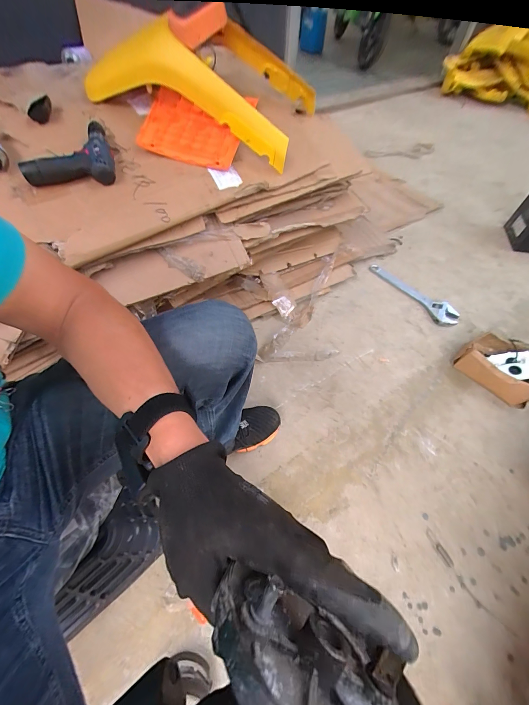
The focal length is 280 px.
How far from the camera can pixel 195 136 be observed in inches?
30.32

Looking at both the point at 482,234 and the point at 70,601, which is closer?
the point at 70,601

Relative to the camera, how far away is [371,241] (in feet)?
3.811

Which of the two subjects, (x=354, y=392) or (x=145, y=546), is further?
(x=354, y=392)

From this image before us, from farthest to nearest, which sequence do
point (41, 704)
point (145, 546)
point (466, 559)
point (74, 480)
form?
point (466, 559)
point (145, 546)
point (74, 480)
point (41, 704)

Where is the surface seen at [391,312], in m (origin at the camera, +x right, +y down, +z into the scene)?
(0.431, -0.135, 0.966)

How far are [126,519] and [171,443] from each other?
40.4 cm

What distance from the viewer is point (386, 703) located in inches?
6.04

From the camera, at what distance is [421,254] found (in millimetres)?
1096

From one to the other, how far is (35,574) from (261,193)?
86.6 centimetres

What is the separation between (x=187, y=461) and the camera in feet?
0.658

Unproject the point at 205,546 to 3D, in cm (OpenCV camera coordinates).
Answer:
(-3.5, 11.5, 16.9)

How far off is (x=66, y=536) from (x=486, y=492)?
2.890ft

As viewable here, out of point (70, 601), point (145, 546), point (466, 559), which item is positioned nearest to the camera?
point (70, 601)

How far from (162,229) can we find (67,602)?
2.389ft

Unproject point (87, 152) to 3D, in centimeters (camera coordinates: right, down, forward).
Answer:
(-42.2, -47.7, 67.7)

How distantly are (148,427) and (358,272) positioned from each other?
101.4cm

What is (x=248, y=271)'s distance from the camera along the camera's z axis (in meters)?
0.891

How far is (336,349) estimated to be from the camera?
0.883 m

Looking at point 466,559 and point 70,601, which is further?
point 466,559

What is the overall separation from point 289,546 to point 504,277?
4.418 feet

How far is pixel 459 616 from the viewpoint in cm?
56.2

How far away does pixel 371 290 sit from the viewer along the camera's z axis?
1.013 metres
